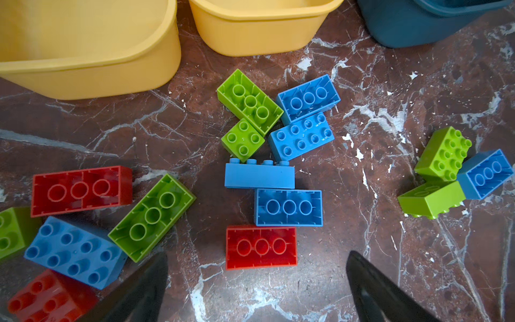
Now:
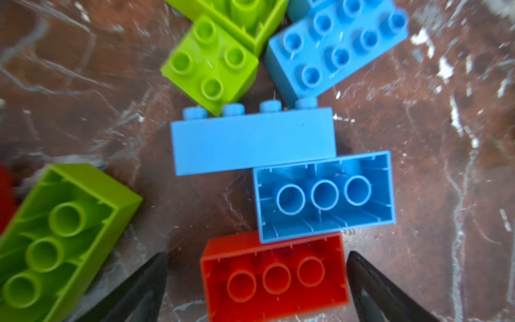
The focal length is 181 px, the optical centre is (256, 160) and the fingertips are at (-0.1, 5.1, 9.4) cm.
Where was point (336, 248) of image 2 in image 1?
[292, 235]
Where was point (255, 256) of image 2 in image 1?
[252, 232]
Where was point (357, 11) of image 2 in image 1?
[310, 126]
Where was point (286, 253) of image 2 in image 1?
[267, 233]
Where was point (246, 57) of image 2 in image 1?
[260, 139]
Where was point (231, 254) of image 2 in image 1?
[241, 229]
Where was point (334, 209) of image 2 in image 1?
[293, 215]
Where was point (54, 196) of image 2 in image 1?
[161, 188]
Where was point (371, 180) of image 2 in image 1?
[313, 204]
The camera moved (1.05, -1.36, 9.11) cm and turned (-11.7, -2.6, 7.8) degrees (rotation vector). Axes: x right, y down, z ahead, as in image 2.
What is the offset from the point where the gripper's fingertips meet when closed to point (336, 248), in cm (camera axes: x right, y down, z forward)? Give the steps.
Match in image 1: (292, 235)
Lens distortion: small
Without the rotation = (292, 235) rotated by (11.7, 2.6, -7.8) degrees = (305, 189)
Shift in y = 189 - 248 = -59 px
Pixels from centre = 189 - 160 = 29 px
Depth = (focal length × move down - pixels from centre × move ahead) / shift = (181 × (-1.36) - 29 × 9.11) / (-59) = (-246.16 - 264.19) / (-59) = -510.35 / (-59) = 8.7 cm
Right of the camera ≈ 3.8 cm
Down from the camera ≈ 4.0 cm
From the fingertips = (right, down, depth) - fingertips = (3.8, 4.0, 8.7) - (-0.1, 5.1, 9.4) = (3.9, -1.1, -0.7) cm
Between the fingers? maybe
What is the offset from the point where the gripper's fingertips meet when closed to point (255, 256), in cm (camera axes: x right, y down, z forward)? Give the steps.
Match in image 1: (252, 232)
Lens distortion: small
Without the rotation = (252, 232) rotated by (11.7, 2.6, -7.8) degrees = (267, 191)
Shift in y = 191 - 256 = -65 px
Pixels from centre = 191 - 160 = 31 px
Depth = (focal length × move down - pixels from centre × move ahead) / shift = (181 × (-1.36) - 31 × 9.11) / (-65) = (-246.16 - 282.41) / (-65) = -528.57 / (-65) = 8.1 cm
Right of the camera ≈ -0.1 cm
Down from the camera ≈ 4.0 cm
From the fingertips = (right, down, depth) - fingertips = (-0.1, 4.0, 8.1) - (-0.1, 5.1, 9.4) = (0.0, -1.1, -1.3) cm
Between the fingers? maybe
